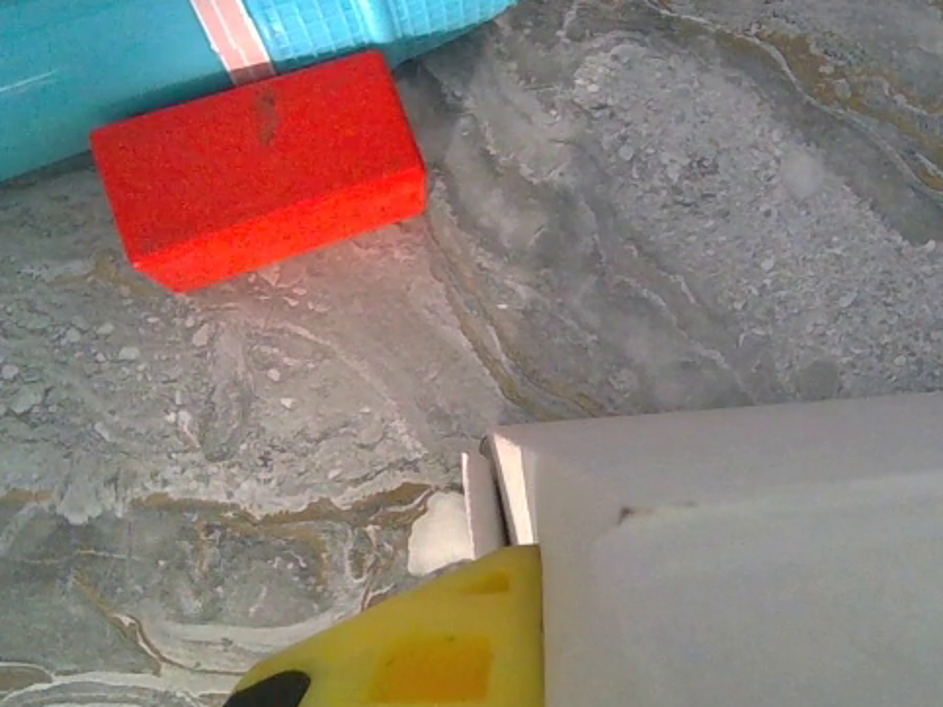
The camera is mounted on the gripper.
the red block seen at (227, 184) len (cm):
5.9
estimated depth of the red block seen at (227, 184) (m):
0.149
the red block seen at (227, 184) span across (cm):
3.6
